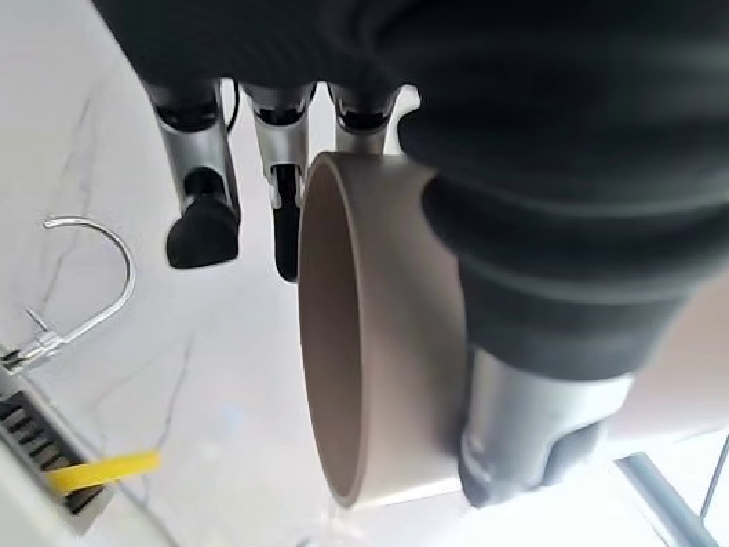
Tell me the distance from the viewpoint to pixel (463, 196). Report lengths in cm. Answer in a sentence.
The camera is 6.3 cm from pixel (463, 196).

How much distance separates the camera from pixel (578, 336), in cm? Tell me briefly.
6.1 cm.

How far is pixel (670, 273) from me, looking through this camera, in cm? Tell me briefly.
5.5 cm from the camera.

